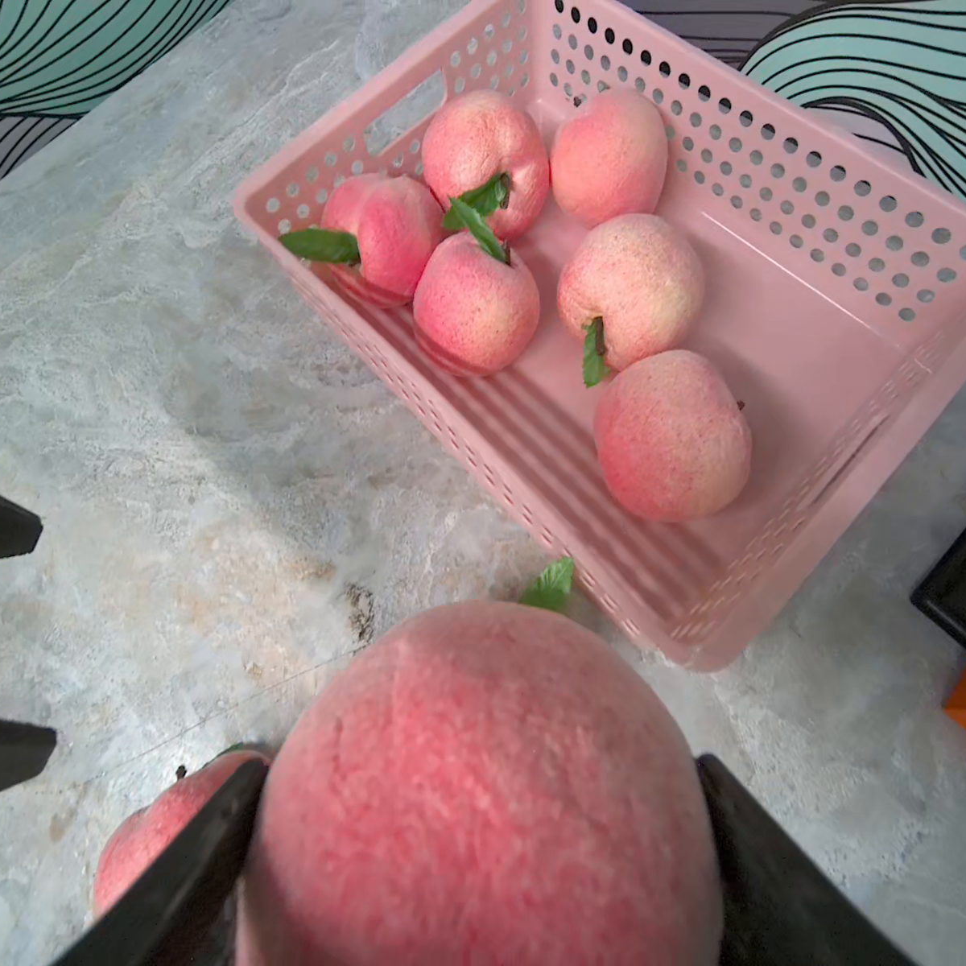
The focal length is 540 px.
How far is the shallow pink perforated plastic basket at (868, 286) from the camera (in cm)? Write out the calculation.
True size ≈ 34.6 cm
Edges: (386, 70), (882, 481)
Size in pixels = √((882 − 386)² + (481 − 70)²) = 644 px
Distance = focal length × true size ÷ size in pixels = 540 × 34.6 ÷ 644 = 29.0 cm
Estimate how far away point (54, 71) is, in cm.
48.6
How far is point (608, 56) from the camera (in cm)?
34.3
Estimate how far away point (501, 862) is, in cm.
6.9
